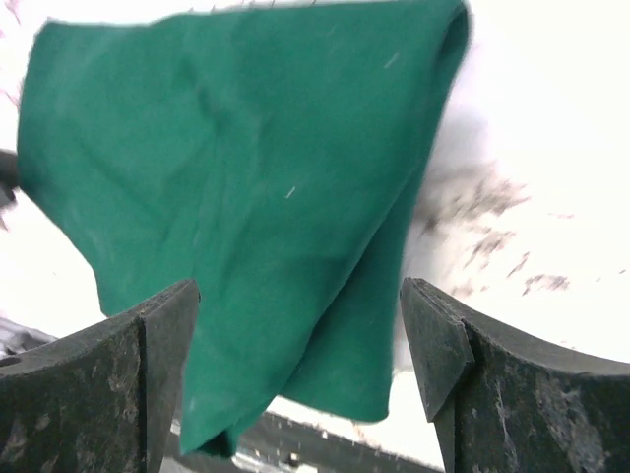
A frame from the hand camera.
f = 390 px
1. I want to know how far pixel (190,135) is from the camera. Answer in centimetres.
22.0 centimetres
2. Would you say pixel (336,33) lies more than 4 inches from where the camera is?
Yes
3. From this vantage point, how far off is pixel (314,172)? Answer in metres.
0.175 metres
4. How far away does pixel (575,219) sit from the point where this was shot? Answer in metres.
0.198 metres
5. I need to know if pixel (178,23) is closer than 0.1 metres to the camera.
No
